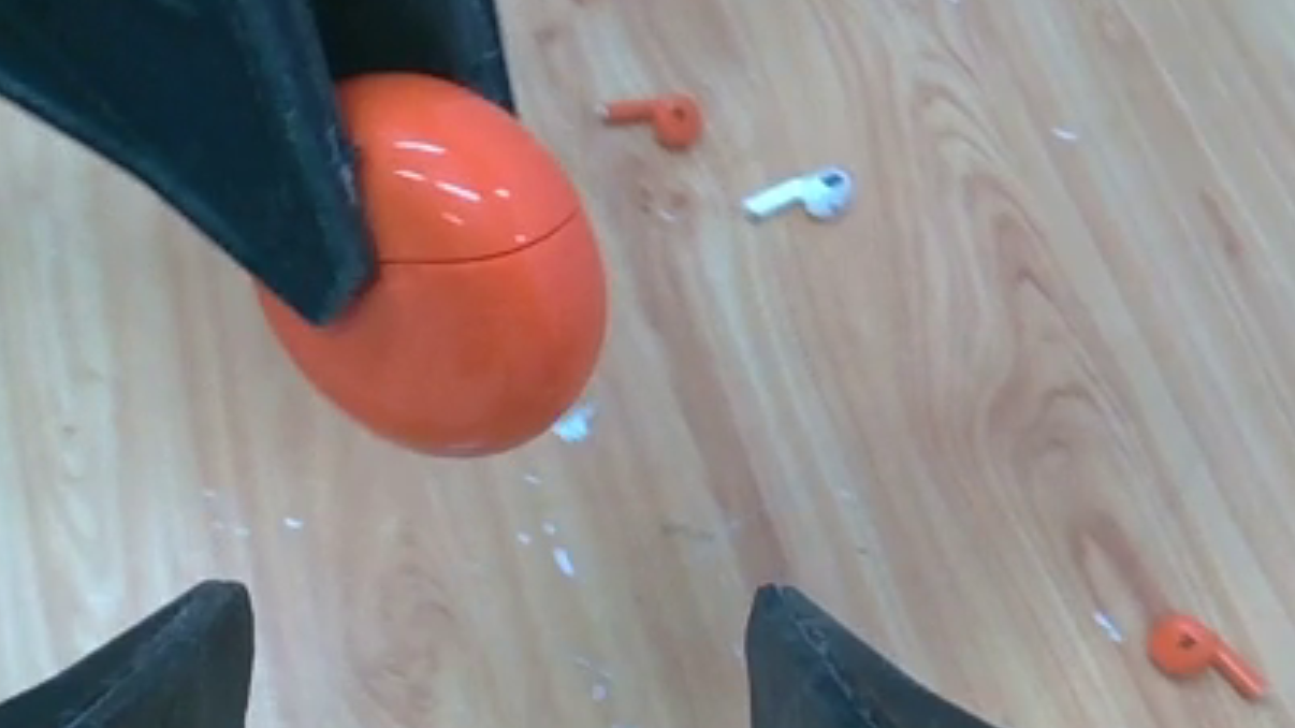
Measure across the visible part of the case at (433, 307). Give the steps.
True span ≈ 4.2 cm
Opposite edges: (381, 436), (512, 118)
Span in pixels = sqrt((512 - 381)^2 + (436 - 118)^2) = 344 px
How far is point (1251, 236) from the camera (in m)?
0.395
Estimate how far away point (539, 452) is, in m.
0.369
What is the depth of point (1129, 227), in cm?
39.7
